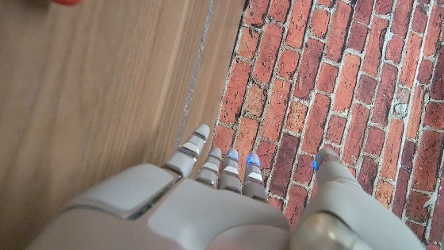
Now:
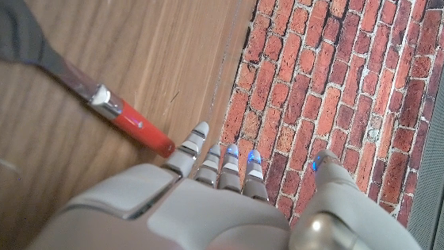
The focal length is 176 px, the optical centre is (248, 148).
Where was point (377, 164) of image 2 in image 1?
[406, 145]
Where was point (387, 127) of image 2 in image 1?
[416, 101]
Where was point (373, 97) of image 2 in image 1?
[398, 65]
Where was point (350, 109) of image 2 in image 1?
[372, 79]
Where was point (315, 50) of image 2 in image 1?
[330, 10]
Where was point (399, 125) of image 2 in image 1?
[431, 99]
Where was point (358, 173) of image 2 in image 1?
[385, 156]
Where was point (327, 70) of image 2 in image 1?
[344, 33]
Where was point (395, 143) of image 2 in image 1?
[426, 120]
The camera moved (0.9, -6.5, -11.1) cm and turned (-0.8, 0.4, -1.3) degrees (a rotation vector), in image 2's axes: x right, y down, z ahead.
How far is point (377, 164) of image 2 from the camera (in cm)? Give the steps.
In image 1: (406, 145)
Lens distortion: small
With the camera's turn undone = (406, 145) rotated by (0.8, -0.4, 1.3) degrees = (404, 146)
Parallax in x = 404 − 377 = 27 px
Pixels from centre = 404 − 248 = 156 px
Depth = (focal length × move right − pixels from centre × move ahead) / parallax = (176 × 0.9 − 156 × (-11.1)) / 27 = (158.4 − (-1731.6)) / 27 = 1890 / 27 = 70.0 cm
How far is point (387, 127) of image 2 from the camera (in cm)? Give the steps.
In image 1: (416, 101)
Lens distortion: small
With the camera's turn undone = (416, 101) rotated by (0.8, -0.4, 1.3) degrees = (415, 102)
Parallax in x = 415 − 387 = 28 px
Pixels from centre = 415 − 248 = 167 px
Depth = (focal length × move right − pixels from centre × move ahead) / parallax = (176 × 0.9 − 167 × (-11.1)) / 28 = (158.4 − (-1853.7)) / 28 = 2012.1 / 28 = 71.9 cm
